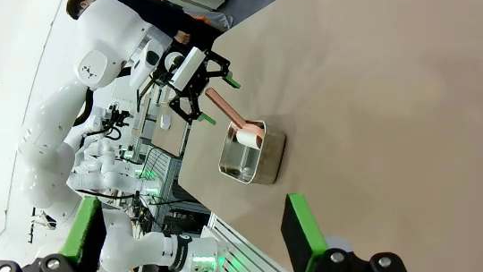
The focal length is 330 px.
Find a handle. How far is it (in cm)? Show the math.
Pixel: (213, 96)
Endpoints: (207, 89), (243, 125)
Size in the image = √((243 − 207)² + (125 − 89)²) = 51 px
Physical size ≈ 10.5 cm
Depth = focal length × physical size / size in the image = 330 × 10.5 / 51 = 67.9 cm
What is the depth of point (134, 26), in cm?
57.3
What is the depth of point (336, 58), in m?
0.526
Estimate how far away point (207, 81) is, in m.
0.643
